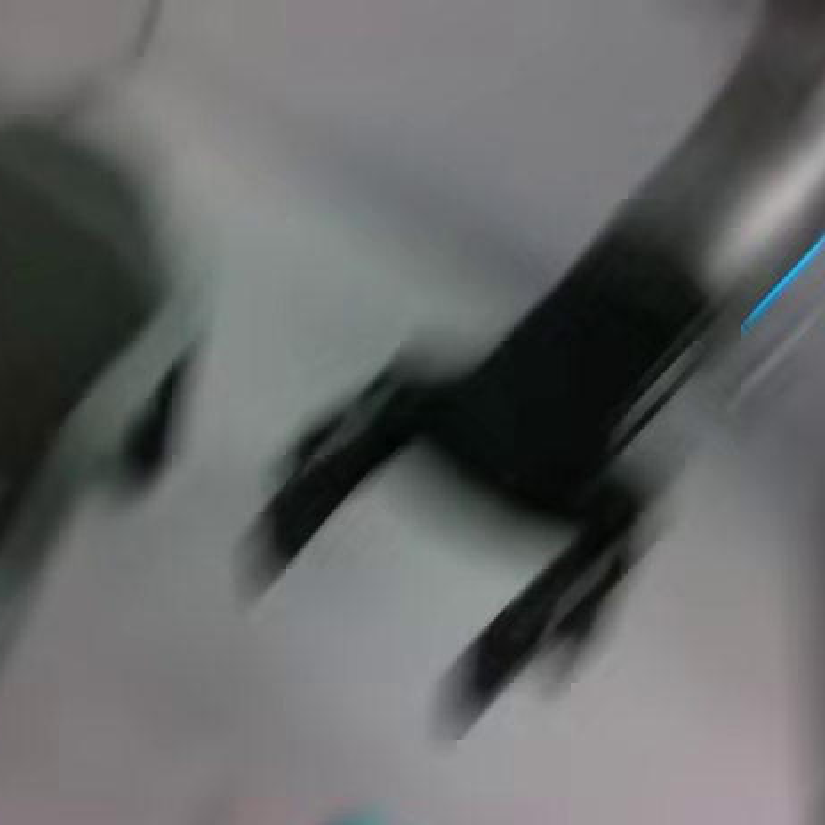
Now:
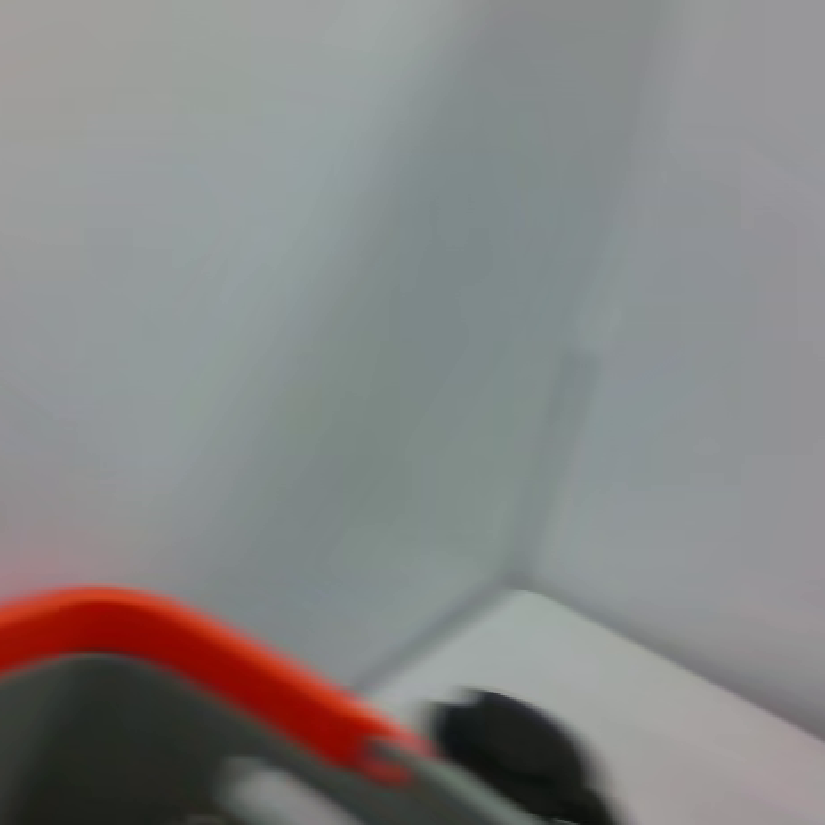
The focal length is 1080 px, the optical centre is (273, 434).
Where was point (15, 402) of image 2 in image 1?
out of view
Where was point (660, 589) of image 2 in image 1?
[275, 199]
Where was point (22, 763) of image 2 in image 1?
out of view
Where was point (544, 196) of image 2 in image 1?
out of view
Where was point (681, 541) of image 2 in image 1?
[299, 146]
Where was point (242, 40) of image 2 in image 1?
out of view
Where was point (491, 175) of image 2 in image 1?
out of view
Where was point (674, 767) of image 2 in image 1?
[270, 357]
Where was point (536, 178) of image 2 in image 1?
out of view
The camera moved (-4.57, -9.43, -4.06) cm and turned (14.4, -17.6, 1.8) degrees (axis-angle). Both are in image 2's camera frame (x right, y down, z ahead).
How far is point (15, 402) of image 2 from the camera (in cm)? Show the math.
In image 1: out of view, so can't triangulate
Estimated depth ≈ 39.5 cm
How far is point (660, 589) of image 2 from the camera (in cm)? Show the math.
In image 1: (275, 199)
Lens distortion: small
With the camera's turn undone = (275, 199) rotated by (-14.4, 17.6, -1.8) degrees = (612, 466)
Shift in y = 466 − 589 = -123 px
Pixels from centre = 466 − 434 = 32 px
Depth = (focal length × move down − pixels from centre × move ahead) ÷ shift = (1080 × (-9.43) − 32 × (-4.06)) ÷ (-123) = (-10184.4 − (-129.92)) ÷ (-123) = -10054.48 ÷ (-123) = 81.7 cm
